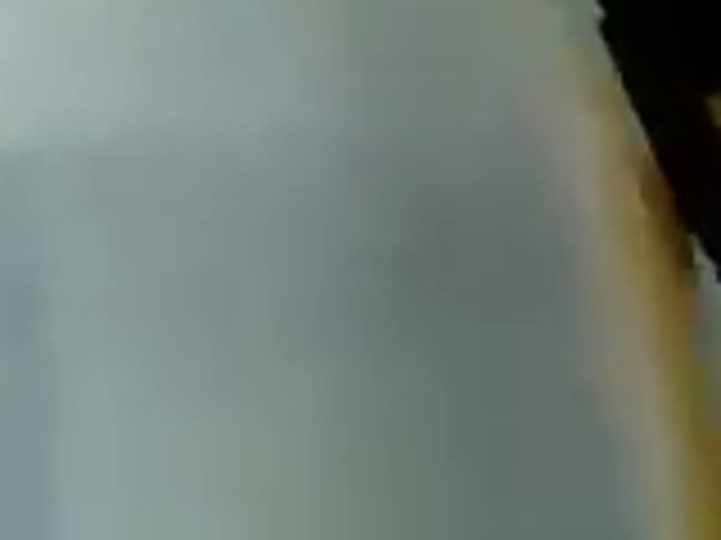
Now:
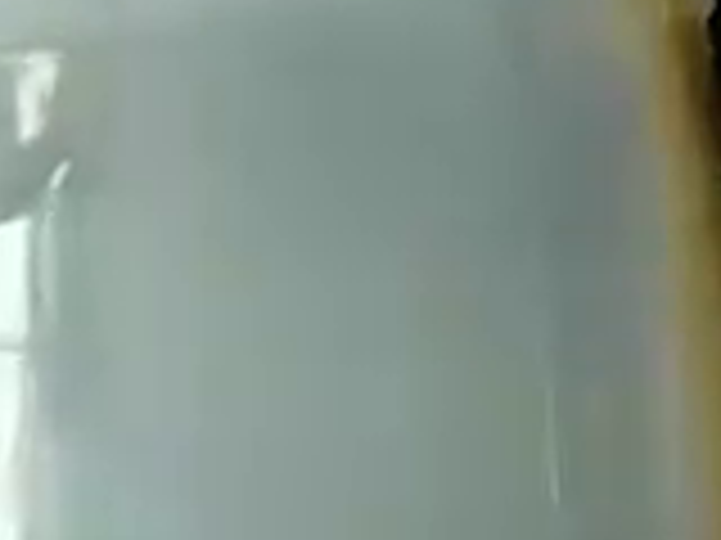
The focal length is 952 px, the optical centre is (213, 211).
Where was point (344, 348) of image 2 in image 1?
[301, 430]
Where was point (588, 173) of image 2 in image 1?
[501, 279]
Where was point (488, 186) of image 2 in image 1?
[418, 291]
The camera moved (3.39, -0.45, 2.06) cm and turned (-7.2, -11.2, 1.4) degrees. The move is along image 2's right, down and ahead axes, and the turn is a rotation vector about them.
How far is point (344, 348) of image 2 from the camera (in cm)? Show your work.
Same point in image 1: (301, 430)
Lens distortion: small
Corrected for the turn = (301, 430) rotated by (7.2, 11.2, -1.4) degrees = (495, 308)
Parallax in x = 495 − 344 = 151 px
Pixels from centre = 495 − 213 = 282 px
Depth = (focal length × move right − pixels from centre × move ahead) ÷ parallax = (952 × 3.39 − 282 × 2.06) ÷ 151 = (3227.28 − 580.92) ÷ 151 = 2646.36 ÷ 151 = 17.5 cm
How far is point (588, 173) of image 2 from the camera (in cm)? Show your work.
Same point in image 1: (501, 279)
Lens distortion: too large to triangulate
Estimated depth ≈ 17.7 cm
